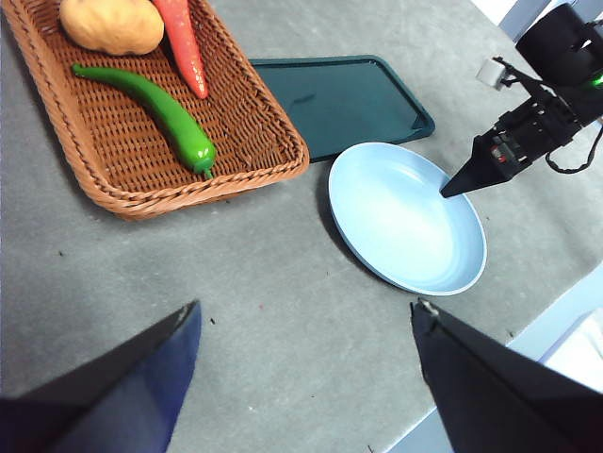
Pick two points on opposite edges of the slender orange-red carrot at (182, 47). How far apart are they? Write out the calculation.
Physical size ≈ 2.7 cm
Edges: (172, 51), (197, 42)
Size in the image = sqrt((197 - 172)^2 + (51 - 42)^2) = 27 px
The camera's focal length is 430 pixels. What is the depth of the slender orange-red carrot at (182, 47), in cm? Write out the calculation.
Depth = focal length * physical size / size in the image = 430 * 2.7 / 27 = 43.0 cm
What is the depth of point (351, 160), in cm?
48.6
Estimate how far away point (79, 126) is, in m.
0.33
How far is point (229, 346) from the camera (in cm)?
33.3
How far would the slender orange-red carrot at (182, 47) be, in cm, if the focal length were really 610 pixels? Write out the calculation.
Depth = focal length * physical size / size in the image = 610 * 2.7 / 27 = 61.0 cm
